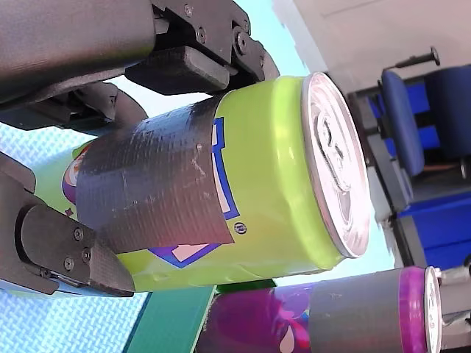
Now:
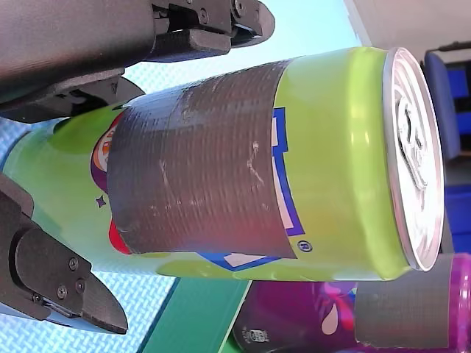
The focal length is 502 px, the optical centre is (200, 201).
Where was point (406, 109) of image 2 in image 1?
[325, 121]
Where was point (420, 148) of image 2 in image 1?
[340, 155]
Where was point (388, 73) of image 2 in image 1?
[302, 93]
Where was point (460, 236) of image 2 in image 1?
[431, 250]
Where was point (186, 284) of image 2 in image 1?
[153, 306]
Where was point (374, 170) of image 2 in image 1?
[292, 175]
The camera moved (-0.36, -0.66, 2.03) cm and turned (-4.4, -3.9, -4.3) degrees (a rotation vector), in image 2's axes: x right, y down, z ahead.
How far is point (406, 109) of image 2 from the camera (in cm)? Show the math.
Match in image 1: (325, 121)
Lens distortion: too large to triangulate
Estimated depth: about 9.8 cm
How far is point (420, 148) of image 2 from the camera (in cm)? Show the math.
Match in image 1: (340, 155)
Lens distortion: too large to triangulate
Estimated depth: about 10.4 cm
